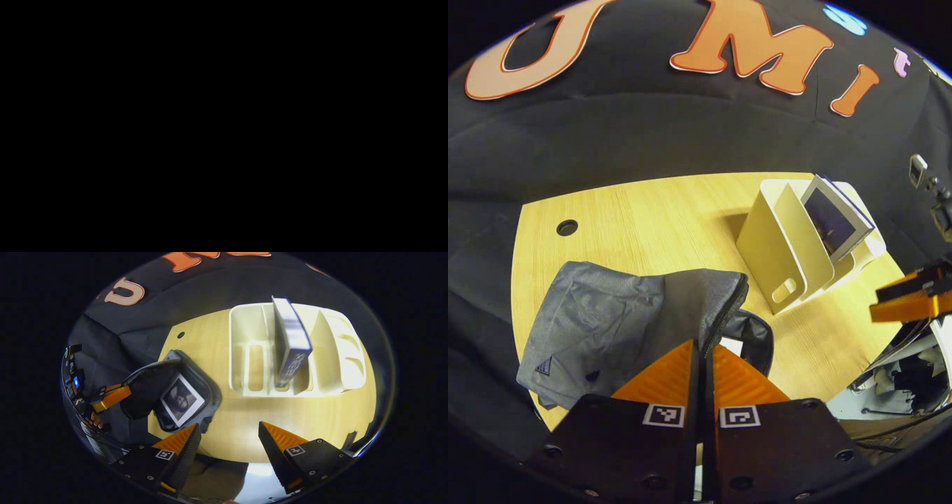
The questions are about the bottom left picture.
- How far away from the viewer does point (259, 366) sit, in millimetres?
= 350
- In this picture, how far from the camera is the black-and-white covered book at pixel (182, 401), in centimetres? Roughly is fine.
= 38
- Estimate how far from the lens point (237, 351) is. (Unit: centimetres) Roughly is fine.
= 29
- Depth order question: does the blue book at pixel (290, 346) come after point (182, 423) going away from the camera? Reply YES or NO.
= NO
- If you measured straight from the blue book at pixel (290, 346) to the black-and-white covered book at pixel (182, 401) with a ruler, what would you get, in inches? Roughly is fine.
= 15
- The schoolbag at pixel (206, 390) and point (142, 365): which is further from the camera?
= point (142, 365)
